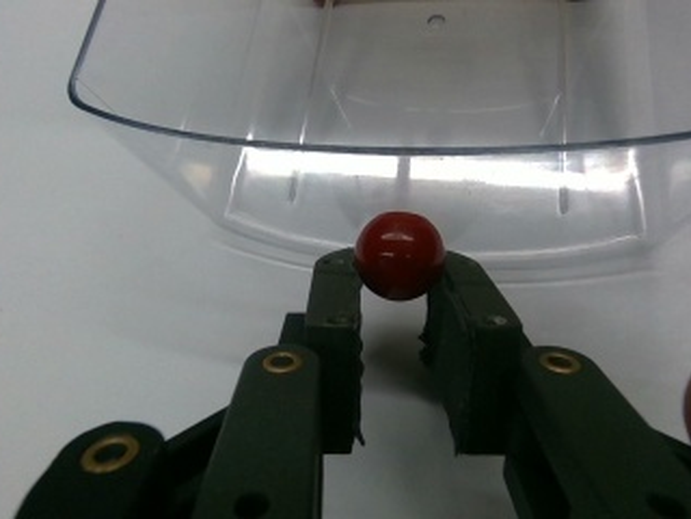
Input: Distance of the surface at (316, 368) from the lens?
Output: I'd estimate 68 mm.
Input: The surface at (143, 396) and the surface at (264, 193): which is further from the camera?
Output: the surface at (264, 193)
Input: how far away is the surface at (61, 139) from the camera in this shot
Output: It's 180 mm away.
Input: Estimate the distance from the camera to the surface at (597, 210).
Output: Roughly 127 mm from the viewpoint.
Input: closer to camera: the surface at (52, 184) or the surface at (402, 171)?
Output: That's the surface at (402, 171).
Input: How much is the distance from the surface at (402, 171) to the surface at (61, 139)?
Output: Estimated: 132 mm.
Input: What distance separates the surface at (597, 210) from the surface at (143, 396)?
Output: I'd say 131 mm.
